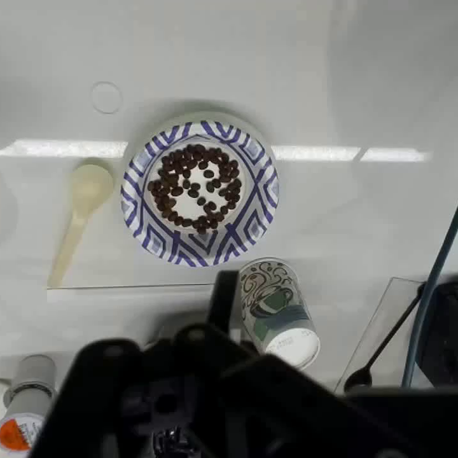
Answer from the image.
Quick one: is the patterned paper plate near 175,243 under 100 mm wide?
no
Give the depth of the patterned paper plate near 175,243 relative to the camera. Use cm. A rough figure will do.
47 cm from the camera.
